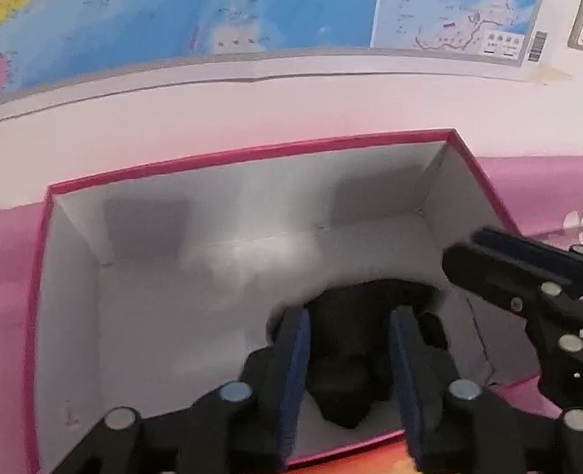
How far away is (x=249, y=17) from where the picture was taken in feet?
0.679

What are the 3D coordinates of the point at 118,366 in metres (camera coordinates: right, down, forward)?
(-0.127, 0.092, 0.245)

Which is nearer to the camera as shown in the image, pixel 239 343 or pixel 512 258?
pixel 512 258

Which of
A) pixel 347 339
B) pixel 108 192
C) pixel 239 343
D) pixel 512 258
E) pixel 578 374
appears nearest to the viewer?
pixel 578 374

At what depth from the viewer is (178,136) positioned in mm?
271

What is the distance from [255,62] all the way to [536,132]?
267 millimetres

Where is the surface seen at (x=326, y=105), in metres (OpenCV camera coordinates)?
(0.024, -0.095, 0.267)

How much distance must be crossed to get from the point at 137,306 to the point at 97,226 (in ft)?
0.218

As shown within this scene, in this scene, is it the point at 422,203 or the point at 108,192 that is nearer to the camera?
the point at 108,192

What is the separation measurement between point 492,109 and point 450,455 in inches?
11.84

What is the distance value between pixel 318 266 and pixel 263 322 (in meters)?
0.061

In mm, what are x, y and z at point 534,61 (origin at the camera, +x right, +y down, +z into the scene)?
(195, -145, 244)

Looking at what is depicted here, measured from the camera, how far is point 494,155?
0.320m

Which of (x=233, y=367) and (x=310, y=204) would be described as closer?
(x=233, y=367)

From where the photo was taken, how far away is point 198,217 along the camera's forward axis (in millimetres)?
266

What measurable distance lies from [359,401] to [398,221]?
0.518ft

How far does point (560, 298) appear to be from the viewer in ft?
0.278

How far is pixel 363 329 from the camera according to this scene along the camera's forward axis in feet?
0.681

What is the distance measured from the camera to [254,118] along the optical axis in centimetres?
26.9

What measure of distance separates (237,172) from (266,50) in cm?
8.1

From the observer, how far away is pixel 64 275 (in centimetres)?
22.9

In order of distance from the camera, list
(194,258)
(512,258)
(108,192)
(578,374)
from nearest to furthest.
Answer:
1. (578,374)
2. (512,258)
3. (108,192)
4. (194,258)

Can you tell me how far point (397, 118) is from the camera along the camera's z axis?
281mm
